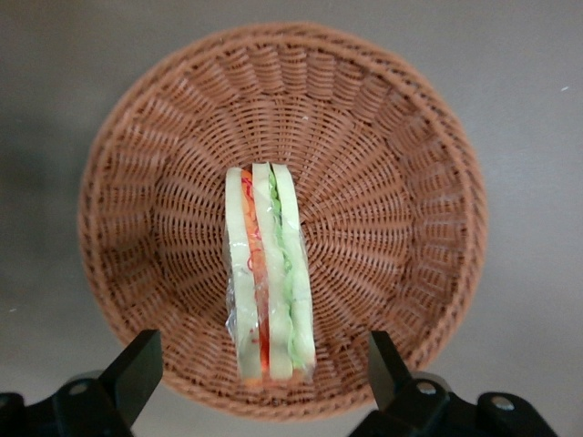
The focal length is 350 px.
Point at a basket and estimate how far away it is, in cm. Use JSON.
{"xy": [392, 182], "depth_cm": 28.3}
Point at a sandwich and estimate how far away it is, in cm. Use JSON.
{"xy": [266, 273], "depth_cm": 21.8}
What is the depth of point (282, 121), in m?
0.275
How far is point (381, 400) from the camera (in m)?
0.124
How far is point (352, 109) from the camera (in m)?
0.269
